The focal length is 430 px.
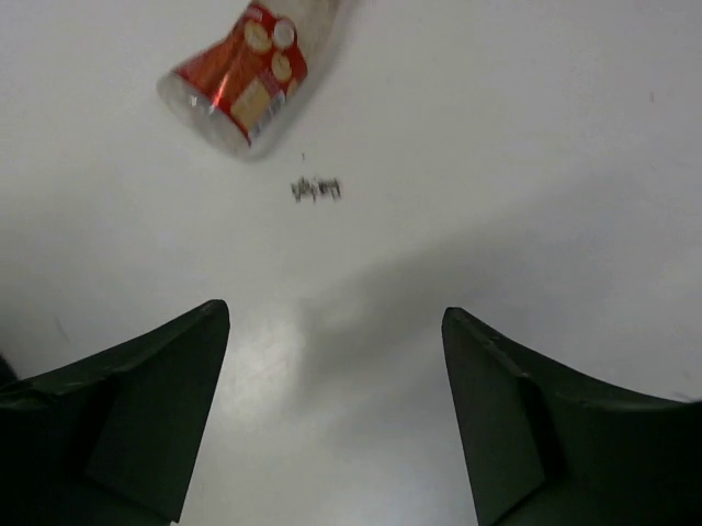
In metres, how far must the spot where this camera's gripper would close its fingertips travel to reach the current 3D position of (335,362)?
0.099

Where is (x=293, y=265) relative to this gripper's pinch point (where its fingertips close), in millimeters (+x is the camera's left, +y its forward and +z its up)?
(27, 100, 17)

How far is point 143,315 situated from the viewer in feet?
0.821

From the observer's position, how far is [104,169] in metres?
0.263

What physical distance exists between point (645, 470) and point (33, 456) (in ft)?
0.268

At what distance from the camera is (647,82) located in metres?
0.253

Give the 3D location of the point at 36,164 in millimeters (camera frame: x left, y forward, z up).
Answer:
(196, 266, 64)

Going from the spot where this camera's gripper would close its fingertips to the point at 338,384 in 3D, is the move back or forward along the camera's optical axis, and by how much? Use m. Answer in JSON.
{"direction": "forward", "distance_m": 0.091}

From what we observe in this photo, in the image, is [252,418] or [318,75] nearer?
[252,418]

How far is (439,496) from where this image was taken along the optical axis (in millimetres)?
230

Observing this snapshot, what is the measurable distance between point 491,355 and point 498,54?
0.229 meters

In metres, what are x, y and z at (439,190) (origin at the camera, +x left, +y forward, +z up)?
(-0.051, 0.251, 0.045)

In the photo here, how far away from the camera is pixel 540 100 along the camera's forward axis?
0.255 metres

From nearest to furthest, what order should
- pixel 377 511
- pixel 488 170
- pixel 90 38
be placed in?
pixel 377 511, pixel 488 170, pixel 90 38

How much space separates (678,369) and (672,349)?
0.011 metres

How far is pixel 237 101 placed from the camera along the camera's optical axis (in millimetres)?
214

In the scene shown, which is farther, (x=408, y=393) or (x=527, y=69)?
(x=527, y=69)

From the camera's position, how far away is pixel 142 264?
0.254 meters

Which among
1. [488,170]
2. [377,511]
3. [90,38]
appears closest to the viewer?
[377,511]

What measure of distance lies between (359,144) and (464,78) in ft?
0.249

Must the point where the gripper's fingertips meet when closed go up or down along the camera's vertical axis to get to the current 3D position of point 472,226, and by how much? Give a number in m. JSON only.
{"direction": "up", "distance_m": 0.040}

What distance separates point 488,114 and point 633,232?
0.107 metres

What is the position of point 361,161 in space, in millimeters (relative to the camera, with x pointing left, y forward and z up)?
(-6, 255, 63)

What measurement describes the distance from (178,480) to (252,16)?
205mm

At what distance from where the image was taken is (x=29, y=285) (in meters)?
0.256

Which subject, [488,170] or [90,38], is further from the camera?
[90,38]

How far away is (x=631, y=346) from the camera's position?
0.771ft
